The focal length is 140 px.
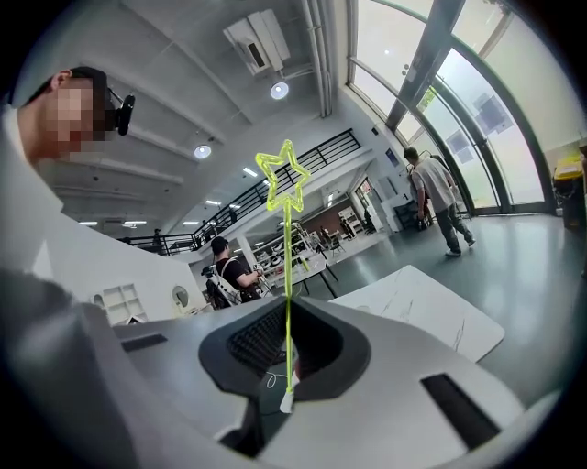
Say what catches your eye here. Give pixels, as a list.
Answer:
- stick (287, 276)

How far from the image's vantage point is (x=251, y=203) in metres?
5.350

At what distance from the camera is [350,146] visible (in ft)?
13.169

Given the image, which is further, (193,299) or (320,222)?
(320,222)

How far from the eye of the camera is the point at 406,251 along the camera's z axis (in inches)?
94.01

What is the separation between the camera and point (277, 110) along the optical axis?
4.295 metres

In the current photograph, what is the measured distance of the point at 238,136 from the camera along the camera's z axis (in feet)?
15.647

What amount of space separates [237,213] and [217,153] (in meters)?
2.739

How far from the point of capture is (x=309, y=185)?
419.8cm

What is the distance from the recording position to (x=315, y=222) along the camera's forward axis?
22.559ft

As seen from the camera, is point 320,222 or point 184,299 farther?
point 320,222

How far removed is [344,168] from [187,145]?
18.899ft

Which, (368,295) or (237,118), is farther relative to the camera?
(237,118)

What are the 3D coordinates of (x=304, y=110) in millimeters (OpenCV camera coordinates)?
(449, -4522, 4213)

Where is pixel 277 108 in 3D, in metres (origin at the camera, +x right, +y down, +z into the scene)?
(-0.547, -4.624, 4.207)

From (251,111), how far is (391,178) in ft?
17.044

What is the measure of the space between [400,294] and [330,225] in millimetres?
6376

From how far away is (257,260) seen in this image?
199.67 inches
